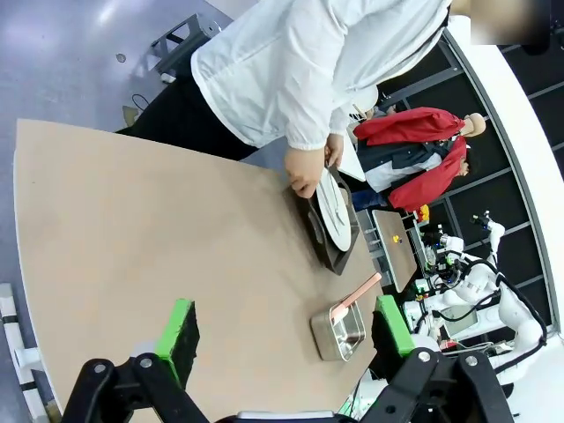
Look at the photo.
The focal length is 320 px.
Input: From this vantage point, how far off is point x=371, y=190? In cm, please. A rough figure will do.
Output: 216 cm
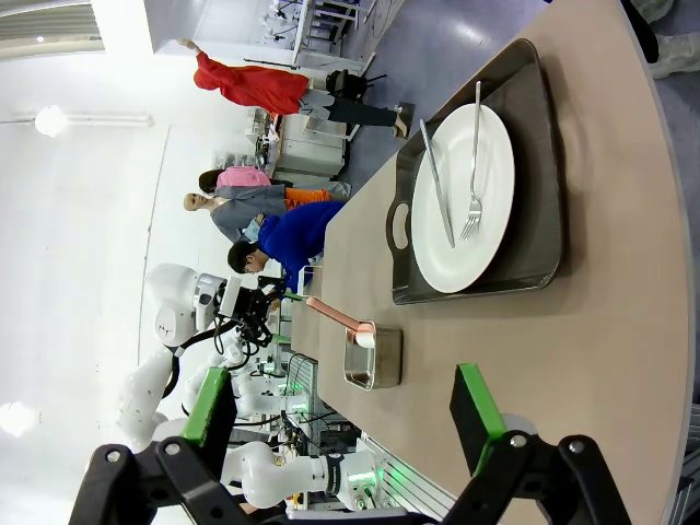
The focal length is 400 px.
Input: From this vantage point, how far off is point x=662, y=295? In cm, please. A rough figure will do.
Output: 24 cm
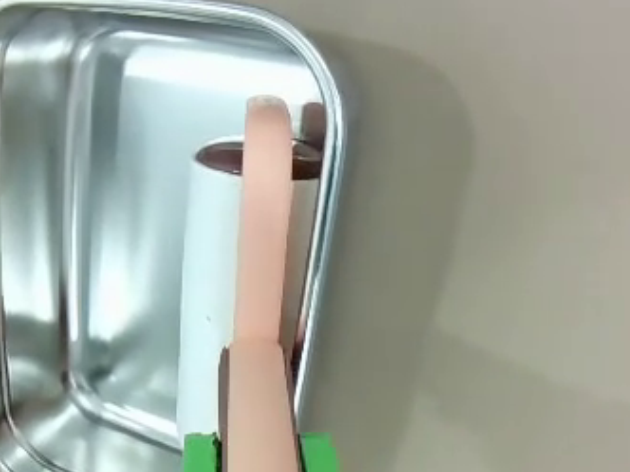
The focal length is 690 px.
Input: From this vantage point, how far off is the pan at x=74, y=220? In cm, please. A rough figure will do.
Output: 26 cm
